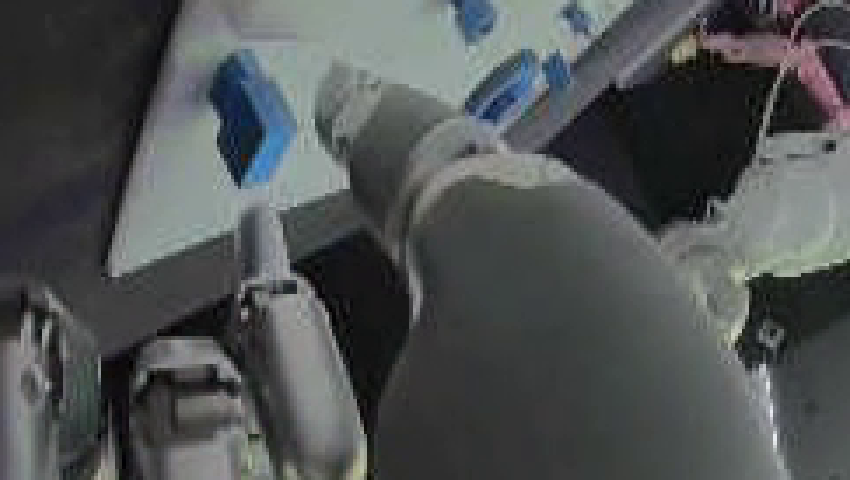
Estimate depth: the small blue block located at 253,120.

roughly 4.6 inches

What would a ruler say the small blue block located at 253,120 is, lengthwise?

roughly 1.1 inches

